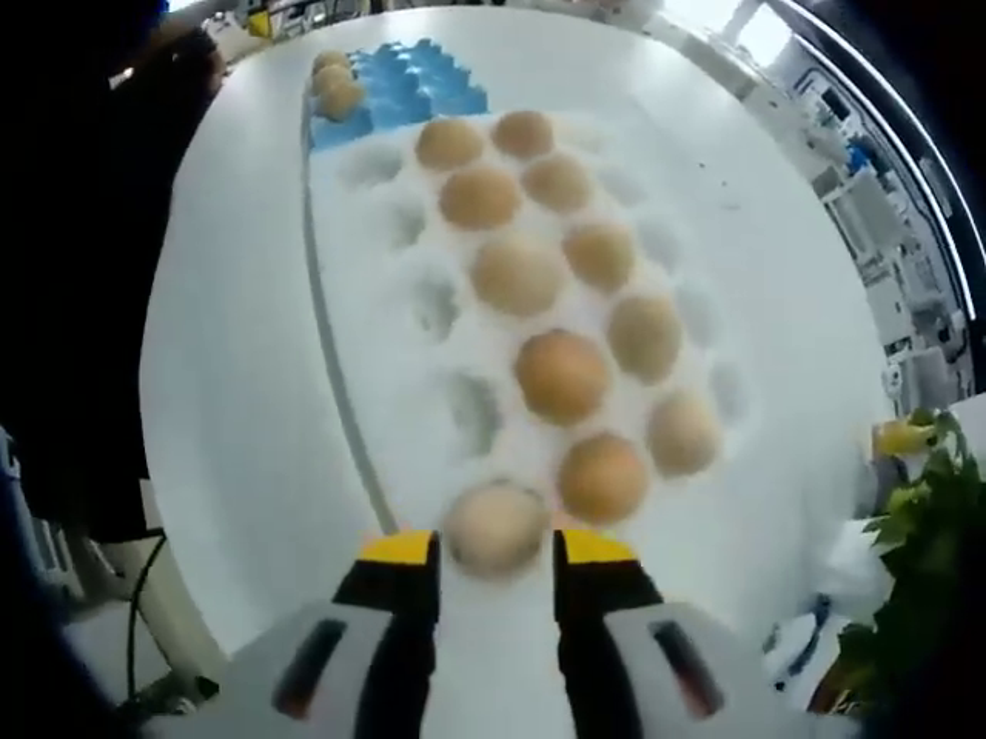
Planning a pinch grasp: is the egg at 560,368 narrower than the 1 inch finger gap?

No.

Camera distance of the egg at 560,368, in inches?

Approx. 5.1 inches.

